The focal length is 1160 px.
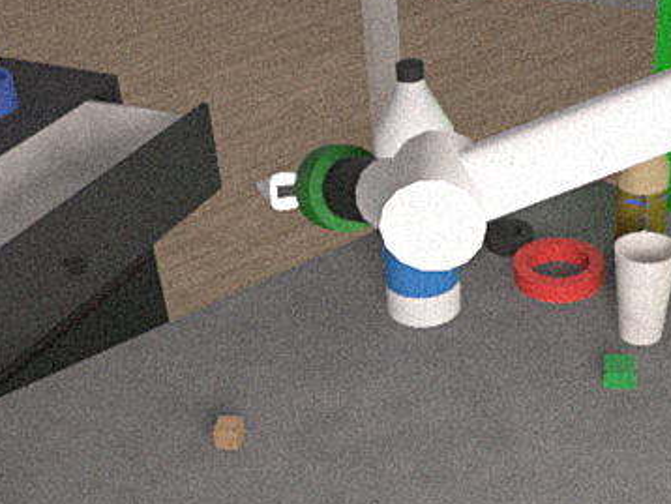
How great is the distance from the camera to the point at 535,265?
1449mm

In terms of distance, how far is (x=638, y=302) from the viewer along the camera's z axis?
49.62 inches

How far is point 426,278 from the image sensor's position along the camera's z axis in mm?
1327

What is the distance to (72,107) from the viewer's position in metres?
1.832

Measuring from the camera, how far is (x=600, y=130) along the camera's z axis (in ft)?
2.583

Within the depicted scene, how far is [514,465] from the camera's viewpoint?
1.148 metres

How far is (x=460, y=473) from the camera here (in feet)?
3.762

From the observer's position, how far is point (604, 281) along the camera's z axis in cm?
140.7
